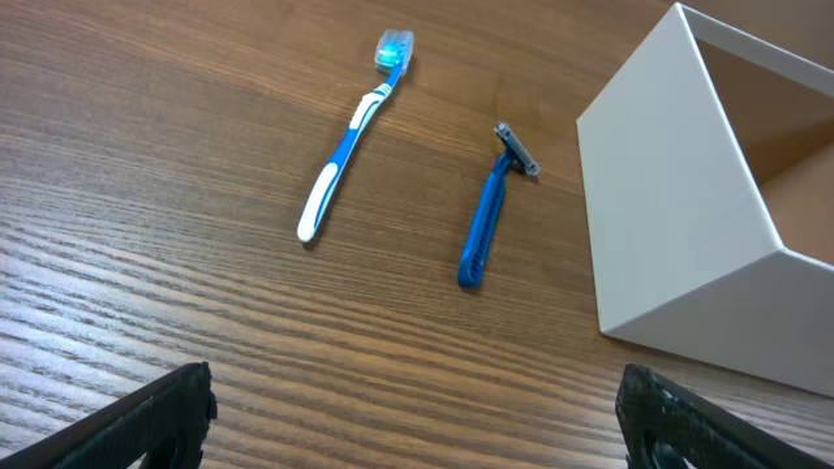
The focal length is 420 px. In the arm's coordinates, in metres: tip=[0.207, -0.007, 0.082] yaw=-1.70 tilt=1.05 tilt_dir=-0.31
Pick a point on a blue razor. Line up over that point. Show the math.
Blue razor: pixel (476, 249)
Where the gripper would land: (343, 437)
Gap right in the picture ≈ 0.061 m
Gap up in the picture ≈ 0.095 m
Picture right, in the arm's axes = (cos(yaw), sin(yaw)) = (cos(-1.70), sin(-1.70)) = (-0.129, -0.992)
Picture up, in the arm's axes = (-sin(yaw), cos(yaw)) = (0.992, -0.129)
Move = gap right × picture right + gap up × picture up = 0.061 × (-0.129, -0.992) + 0.095 × (0.992, -0.129) = (0.086, -0.073) m
New position = tip + move = (0.207, -0.007) + (0.086, -0.073) = (0.293, -0.080) m
Length of the move = √(0.086² + (-0.073)²) = 0.113 m
Lined up already (within 0.02 m)? 0.113 ≥ 0.02, so no
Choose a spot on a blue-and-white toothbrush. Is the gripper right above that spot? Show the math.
Blue-and-white toothbrush: pixel (395, 46)
Where the gripper would land: (343, 437)
Gap right in the picture ≈ 0.010 m
Gap up in the picture ≈ 0.252 m
Picture right, in the arm's axes = (cos(yaw), sin(yaw)) = (cos(-1.70), sin(-1.70)) = (-0.129, -0.992)
Picture up, in the arm's axes = (-sin(yaw), cos(yaw)) = (0.992, -0.129)
Move = gap right × picture right + gap up × picture up = 0.010 × (-0.129, -0.992) + 0.252 × (0.992, -0.129) = (0.249, -0.042) m
New position = tip + move = (0.207, -0.007) + (0.249, -0.042) = (0.456, -0.049) m
Length of the move = √(0.249² + (-0.042)²) = 0.253 m
Lined up (within 0.02 m)? 0.253 ≥ 0.02, so no
